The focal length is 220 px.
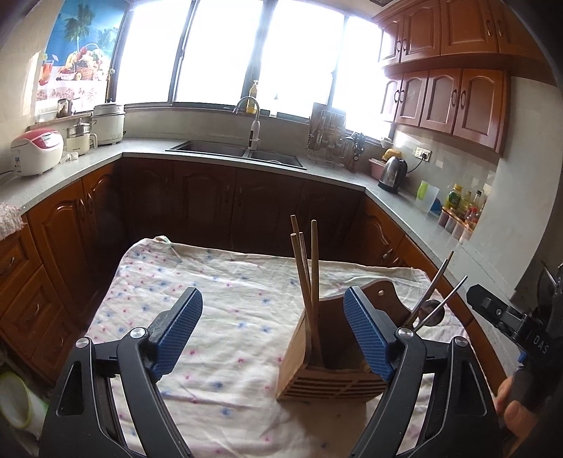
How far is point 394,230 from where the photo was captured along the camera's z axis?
83.9 centimetres

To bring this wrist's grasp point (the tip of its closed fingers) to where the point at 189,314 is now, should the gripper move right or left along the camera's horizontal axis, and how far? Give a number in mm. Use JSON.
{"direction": "left", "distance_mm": 40}

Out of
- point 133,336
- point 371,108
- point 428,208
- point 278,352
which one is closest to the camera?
point 133,336

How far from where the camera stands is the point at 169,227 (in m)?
1.25

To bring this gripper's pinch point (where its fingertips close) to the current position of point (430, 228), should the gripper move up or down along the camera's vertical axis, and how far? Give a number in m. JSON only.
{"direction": "up", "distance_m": 0.049}

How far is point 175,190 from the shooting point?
3.705 feet

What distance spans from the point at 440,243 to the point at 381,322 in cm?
86.2

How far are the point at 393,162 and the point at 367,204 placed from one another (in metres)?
0.37

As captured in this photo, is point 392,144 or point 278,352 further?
point 392,144

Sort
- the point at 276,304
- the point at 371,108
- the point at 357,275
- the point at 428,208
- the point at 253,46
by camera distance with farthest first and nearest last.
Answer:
1. the point at 371,108
2. the point at 253,46
3. the point at 428,208
4. the point at 357,275
5. the point at 276,304

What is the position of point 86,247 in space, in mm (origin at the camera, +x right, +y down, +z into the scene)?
(-931, 80, 805)

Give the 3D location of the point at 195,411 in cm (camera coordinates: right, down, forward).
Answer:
(-9.3, 22.4, 18.8)

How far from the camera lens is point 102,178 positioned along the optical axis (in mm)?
858

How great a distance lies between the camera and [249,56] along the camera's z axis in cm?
134.6

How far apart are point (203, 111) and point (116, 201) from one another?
90.9 centimetres

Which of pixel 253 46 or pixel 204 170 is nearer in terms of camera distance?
pixel 204 170

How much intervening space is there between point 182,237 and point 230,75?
1.34m

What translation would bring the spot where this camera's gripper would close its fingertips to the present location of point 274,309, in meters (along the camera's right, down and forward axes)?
(0.008, 0.104, 0.238)

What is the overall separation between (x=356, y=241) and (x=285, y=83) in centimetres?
134.0

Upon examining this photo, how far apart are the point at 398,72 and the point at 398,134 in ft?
2.09

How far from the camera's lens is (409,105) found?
1051mm

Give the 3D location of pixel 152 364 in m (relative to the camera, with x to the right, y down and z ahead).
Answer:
(-0.045, 0.050, 0.062)

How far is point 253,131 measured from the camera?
4.457 ft

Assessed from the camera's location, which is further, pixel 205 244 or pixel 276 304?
pixel 205 244

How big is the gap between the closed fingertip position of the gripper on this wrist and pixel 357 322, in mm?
57

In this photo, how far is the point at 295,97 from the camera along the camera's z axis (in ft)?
4.99

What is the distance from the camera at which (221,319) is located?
1.076 feet
